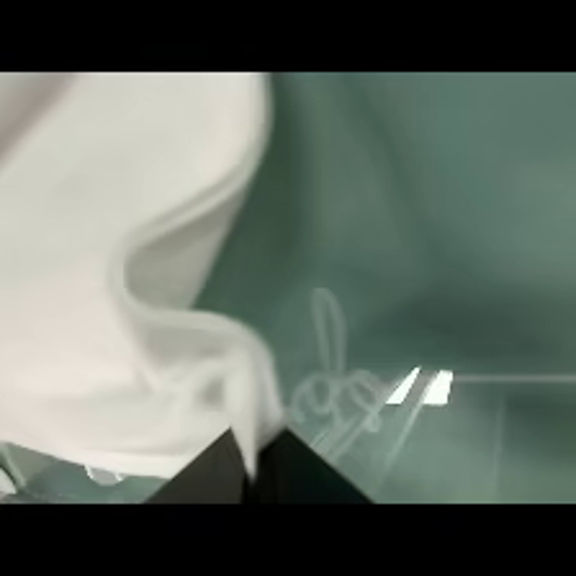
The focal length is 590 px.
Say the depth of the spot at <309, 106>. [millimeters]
135 mm.

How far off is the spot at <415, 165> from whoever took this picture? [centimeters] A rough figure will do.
13 cm.

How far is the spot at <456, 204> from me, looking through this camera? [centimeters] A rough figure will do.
12 cm.

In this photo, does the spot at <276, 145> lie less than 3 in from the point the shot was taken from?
No.

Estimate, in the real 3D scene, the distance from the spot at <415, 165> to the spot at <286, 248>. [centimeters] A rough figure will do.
5 cm.

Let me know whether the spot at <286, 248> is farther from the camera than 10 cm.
Yes.

